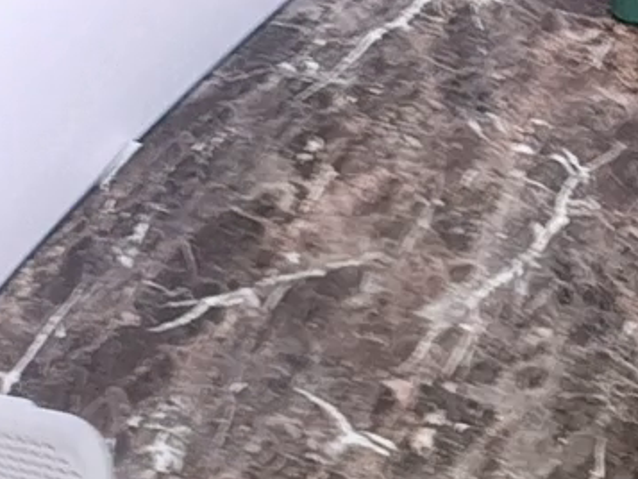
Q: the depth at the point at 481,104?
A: 46.6 centimetres
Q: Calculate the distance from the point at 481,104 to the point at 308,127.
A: 14.4 centimetres
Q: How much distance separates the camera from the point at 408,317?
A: 37.4 centimetres
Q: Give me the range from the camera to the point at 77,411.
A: 39.8 centimetres
